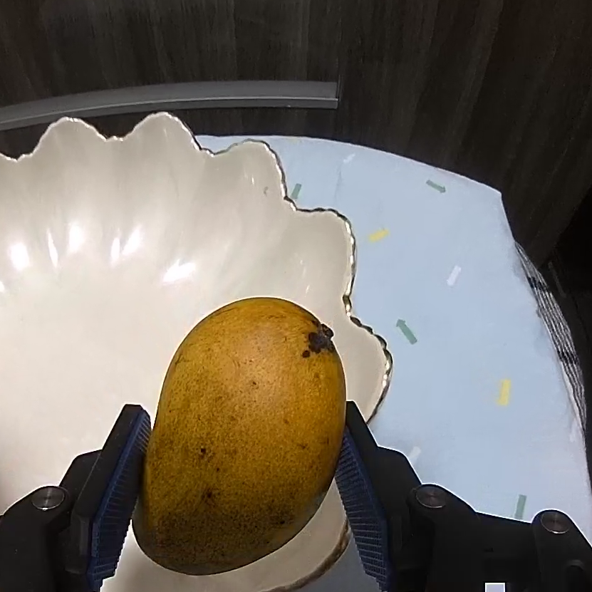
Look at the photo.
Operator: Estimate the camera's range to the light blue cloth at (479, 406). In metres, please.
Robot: 0.19
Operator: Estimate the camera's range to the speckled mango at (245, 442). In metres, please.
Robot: 0.09
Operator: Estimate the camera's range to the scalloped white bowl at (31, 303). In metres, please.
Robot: 0.24
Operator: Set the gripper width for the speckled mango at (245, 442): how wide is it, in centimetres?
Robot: 4
